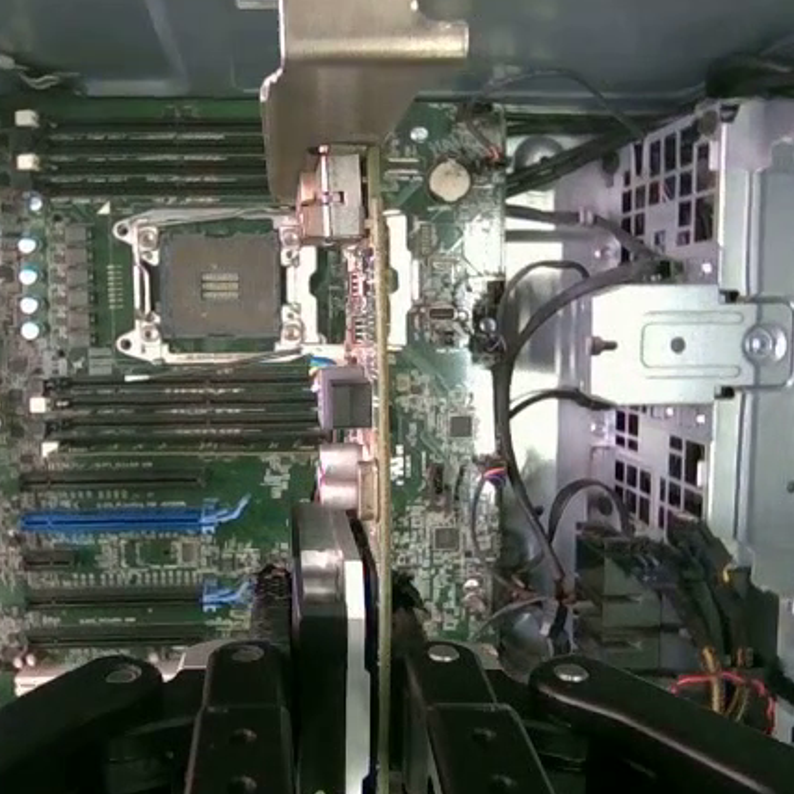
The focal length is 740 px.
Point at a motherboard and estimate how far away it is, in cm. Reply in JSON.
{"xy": [136, 322], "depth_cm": 35.9}
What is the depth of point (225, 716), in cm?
8.7
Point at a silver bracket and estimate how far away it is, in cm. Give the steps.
Position in the image: (359, 43)
Endpoints: (282, 63), (457, 66)
Size in the image = sqrt((457 - 282)^2 + (66 - 63)^2) = 175 px
True size ≈ 2.4 cm
Depth = focal length * true size / size in the image = 740 * 2.4 / 175 = 10.1 cm
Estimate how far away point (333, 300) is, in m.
0.361
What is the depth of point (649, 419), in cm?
35.1
